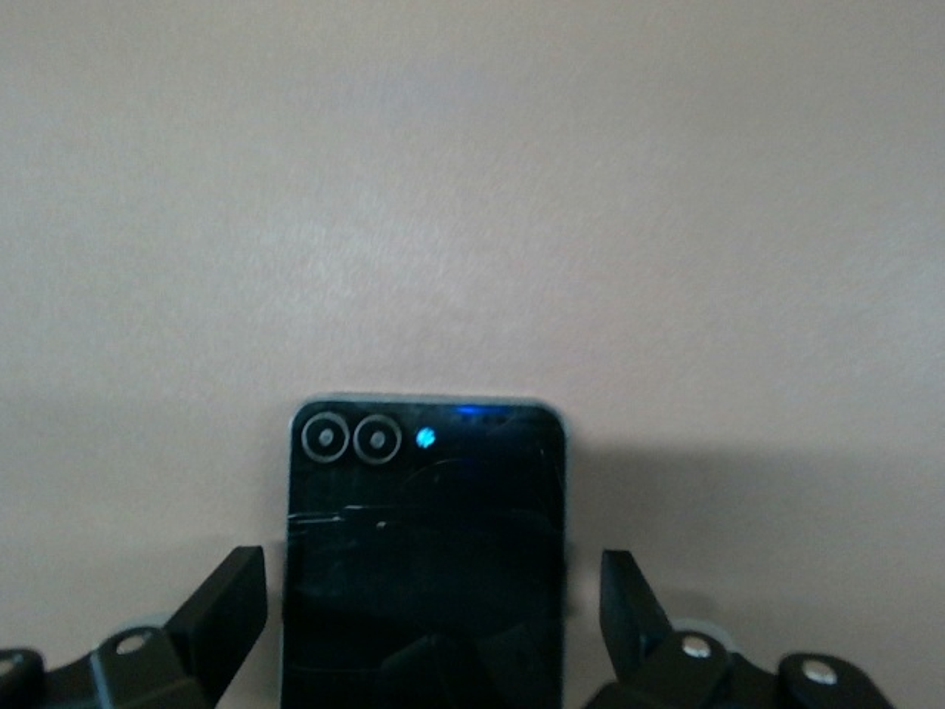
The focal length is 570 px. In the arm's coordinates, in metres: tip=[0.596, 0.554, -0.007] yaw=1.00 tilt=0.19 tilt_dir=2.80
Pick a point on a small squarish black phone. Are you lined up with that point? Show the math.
Small squarish black phone: pixel (424, 554)
Spot straight below the gripper: (438, 564)
Gap right in the picture: about -0.002 m
Gap up in the picture: about 0.006 m
Picture right, in the arm's axes = (cos(yaw), sin(yaw)) = (cos(1.00), sin(1.00)) = (0.540, 0.841)
Picture up, in the arm's axes = (-sin(yaw), cos(yaw)) = (-0.841, 0.540)
Move = gap right * picture right + gap up * picture up = -0.002 * (0.540, 0.841) + 0.006 * (-0.841, 0.540) = (-0.006, 0.002) m
New position = tip + move = (0.596, 0.554) + (-0.006, 0.002) = (0.590, 0.556) m
Distance to move = sqrt((-0.006)^2 + 0.002^2) = 0.006 m
Lined up (within 0.02 m)? 0.006 < 0.02, so yes
